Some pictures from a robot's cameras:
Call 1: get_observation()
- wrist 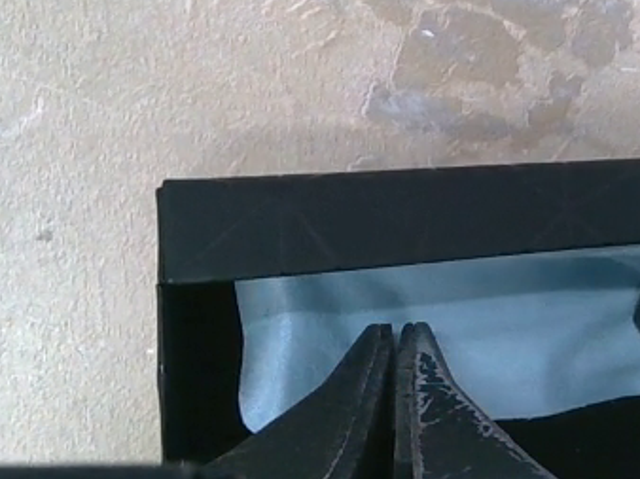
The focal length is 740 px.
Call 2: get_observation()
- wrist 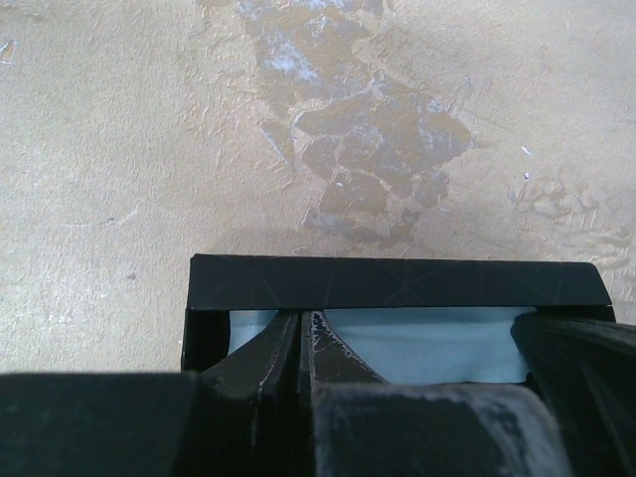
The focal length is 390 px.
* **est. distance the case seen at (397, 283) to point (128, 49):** 138 millimeters
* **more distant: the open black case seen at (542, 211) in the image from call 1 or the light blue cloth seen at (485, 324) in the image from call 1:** The light blue cloth
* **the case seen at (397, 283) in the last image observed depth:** 133 millimeters
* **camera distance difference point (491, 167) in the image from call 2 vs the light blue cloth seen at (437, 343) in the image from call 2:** 25 millimeters
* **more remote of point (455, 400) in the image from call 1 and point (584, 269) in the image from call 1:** Point (584, 269) in the image from call 1
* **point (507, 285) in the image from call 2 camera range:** 144 millimeters
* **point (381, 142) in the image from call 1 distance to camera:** 160 millimeters
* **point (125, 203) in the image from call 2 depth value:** 145 millimeters
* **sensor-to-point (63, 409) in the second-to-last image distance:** 151 millimeters
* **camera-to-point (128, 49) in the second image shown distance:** 151 millimeters
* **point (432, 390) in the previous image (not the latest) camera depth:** 103 millimeters
